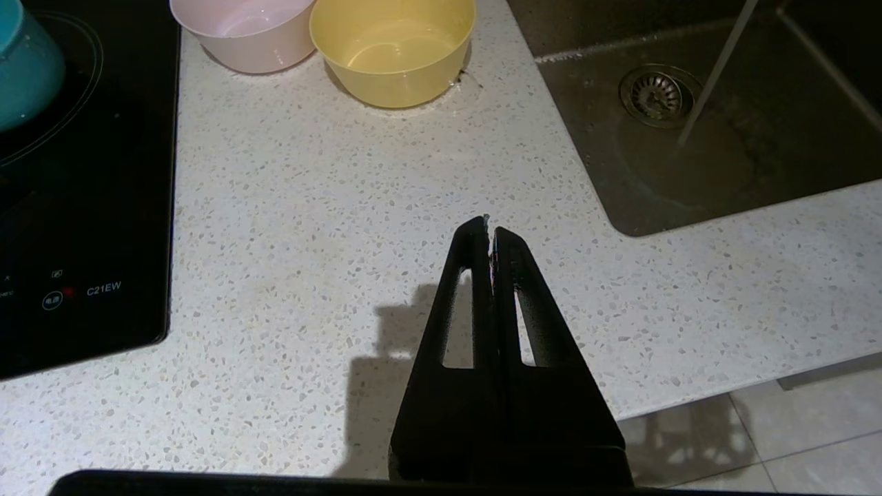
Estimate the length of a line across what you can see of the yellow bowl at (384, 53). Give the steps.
Physical size ≈ 10.8 cm
Opposite edges: (322, 53), (465, 53)
Size in pixels = 465 − 322 = 143 px
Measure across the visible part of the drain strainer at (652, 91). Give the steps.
Physical size ≈ 10.4 cm
Opposite edges: (624, 78), (690, 110)
Size in pixels = √((690 − 624)² + (110 − 78)²) = 73 px
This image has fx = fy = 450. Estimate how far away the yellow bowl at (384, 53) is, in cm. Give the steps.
Depth = focal length × physical size ÷ size in pixels = 450 × 10.8 ÷ 143 = 34.0 cm
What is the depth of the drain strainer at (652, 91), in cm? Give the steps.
Depth = focal length × physical size ÷ size in pixels = 450 × 10.4 ÷ 73 = 64.1 cm
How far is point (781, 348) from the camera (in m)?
0.26
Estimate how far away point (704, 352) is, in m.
0.26
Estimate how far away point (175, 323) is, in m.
0.29
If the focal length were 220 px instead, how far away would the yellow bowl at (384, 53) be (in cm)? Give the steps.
Depth = focal length × physical size ÷ size in pixels = 220 × 10.8 ÷ 143 = 16.6 cm
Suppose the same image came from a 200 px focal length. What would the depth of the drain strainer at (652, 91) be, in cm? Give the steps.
Depth = focal length × physical size ÷ size in pixels = 200 × 10.4 ÷ 73 = 28.5 cm
